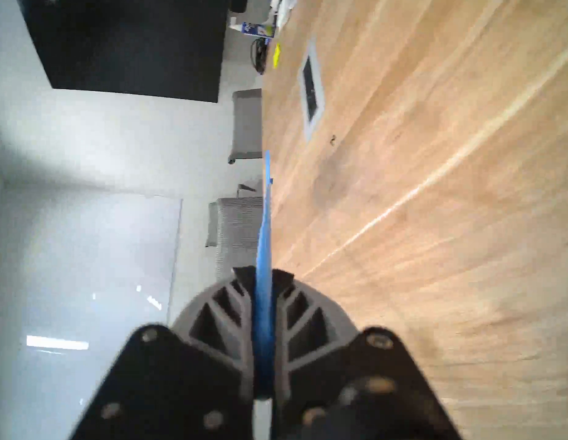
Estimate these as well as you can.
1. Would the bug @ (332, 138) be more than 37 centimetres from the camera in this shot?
yes
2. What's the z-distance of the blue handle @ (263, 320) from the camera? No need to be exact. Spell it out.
ten centimetres
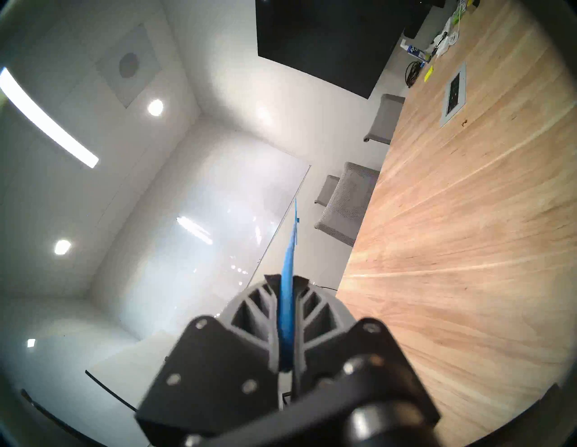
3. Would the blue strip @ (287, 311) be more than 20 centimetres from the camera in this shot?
no
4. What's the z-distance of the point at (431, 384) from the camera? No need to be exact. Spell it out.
twenty-five centimetres
